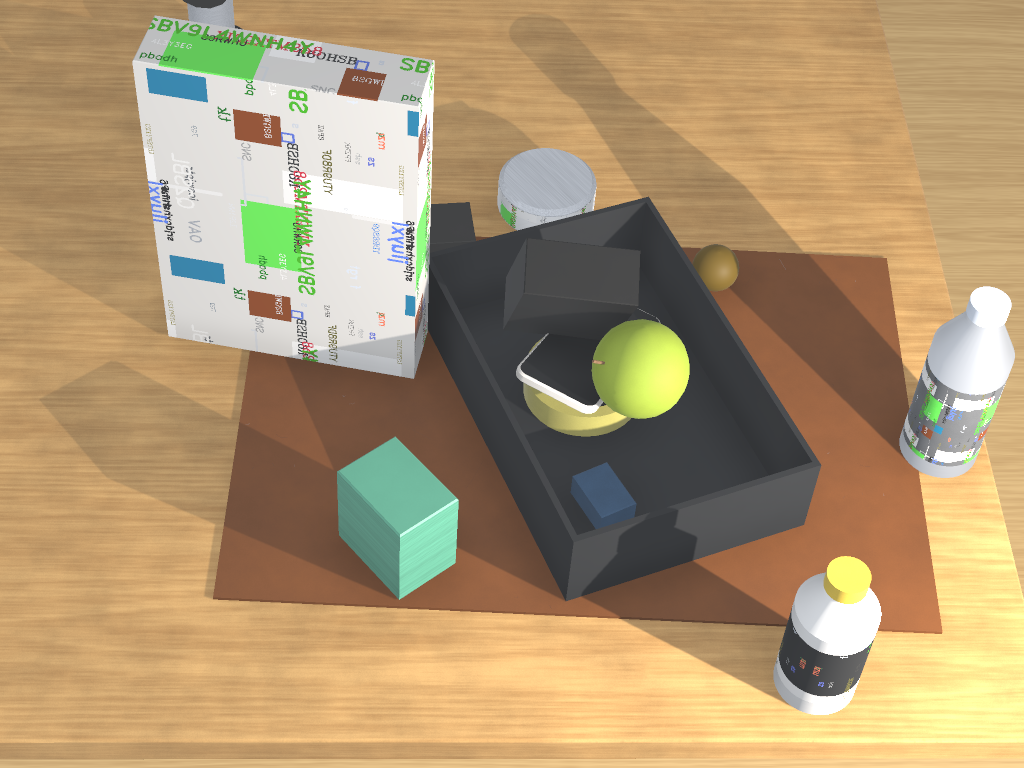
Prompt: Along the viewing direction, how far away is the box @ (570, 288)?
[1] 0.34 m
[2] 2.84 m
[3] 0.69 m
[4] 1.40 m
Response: [4]

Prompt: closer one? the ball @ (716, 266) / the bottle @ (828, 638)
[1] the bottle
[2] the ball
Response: [1]

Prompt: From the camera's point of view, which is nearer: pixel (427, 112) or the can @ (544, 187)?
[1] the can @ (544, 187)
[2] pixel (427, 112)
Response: [2]

